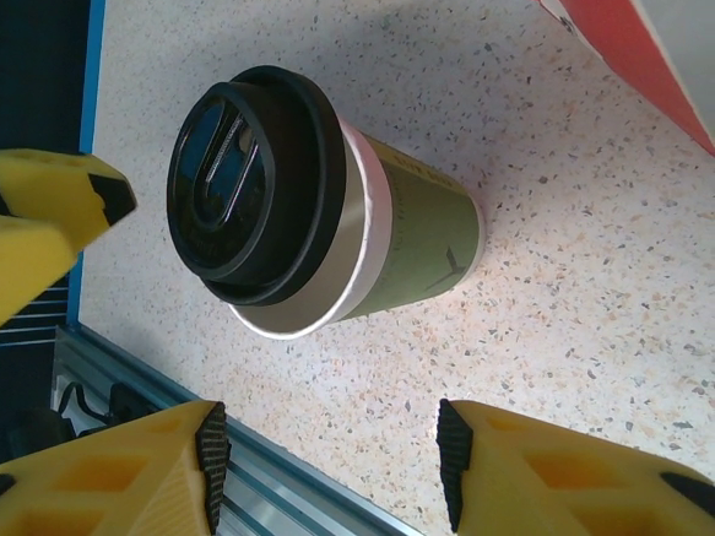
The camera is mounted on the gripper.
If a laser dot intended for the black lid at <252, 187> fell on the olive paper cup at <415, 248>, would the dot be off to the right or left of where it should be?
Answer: Right
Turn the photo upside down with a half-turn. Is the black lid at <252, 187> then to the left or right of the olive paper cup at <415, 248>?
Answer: Right
